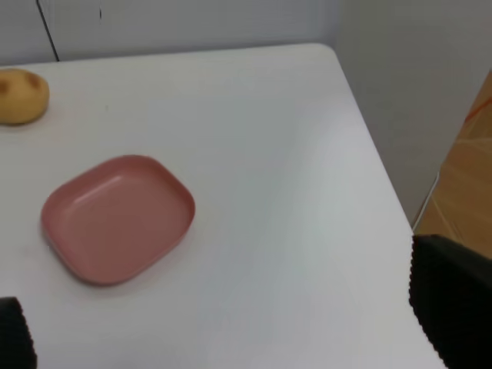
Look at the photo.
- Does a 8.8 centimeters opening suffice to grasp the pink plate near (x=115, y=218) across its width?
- No.
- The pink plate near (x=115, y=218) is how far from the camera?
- The depth is 47.7 centimeters.
